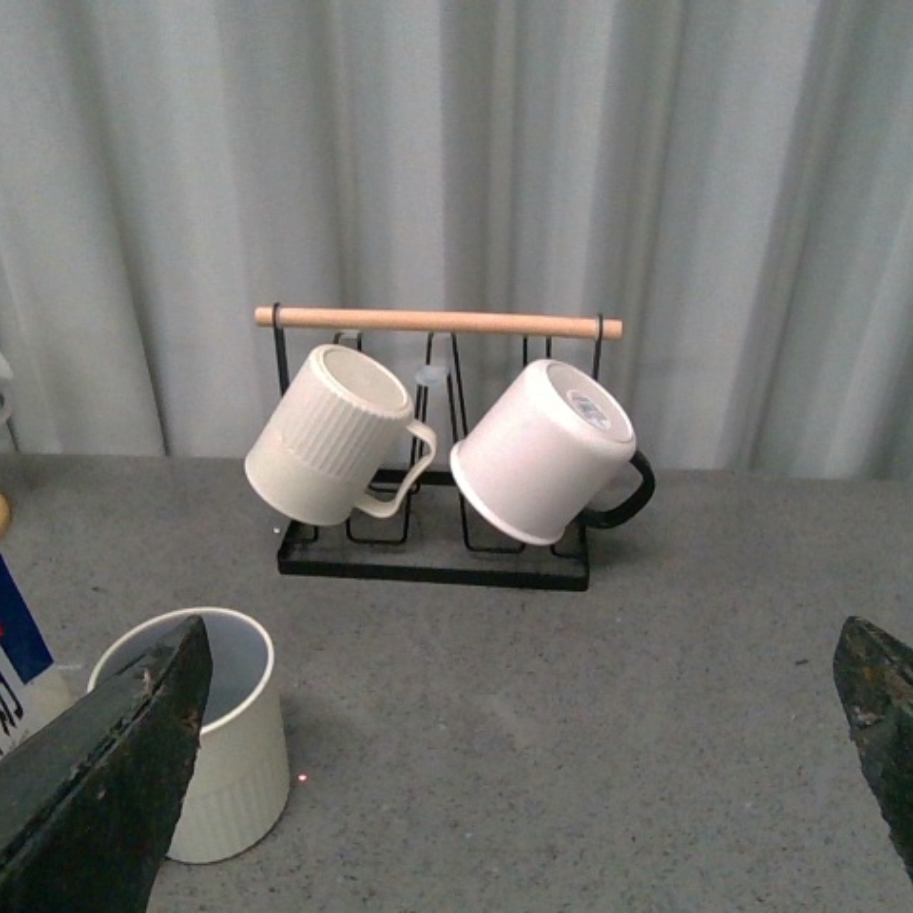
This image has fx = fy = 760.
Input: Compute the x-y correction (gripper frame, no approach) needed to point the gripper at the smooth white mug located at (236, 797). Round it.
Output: left: 10 cm and down: 23 cm
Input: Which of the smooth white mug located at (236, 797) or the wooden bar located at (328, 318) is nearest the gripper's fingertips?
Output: the smooth white mug
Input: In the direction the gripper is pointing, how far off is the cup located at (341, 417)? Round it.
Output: 34 cm
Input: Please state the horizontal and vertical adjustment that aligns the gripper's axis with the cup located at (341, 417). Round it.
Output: left: 7 cm and down: 14 cm
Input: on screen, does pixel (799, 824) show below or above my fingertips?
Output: below
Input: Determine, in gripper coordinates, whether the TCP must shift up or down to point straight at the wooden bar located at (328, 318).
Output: down
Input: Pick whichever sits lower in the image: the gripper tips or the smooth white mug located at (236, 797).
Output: the smooth white mug located at (236, 797)
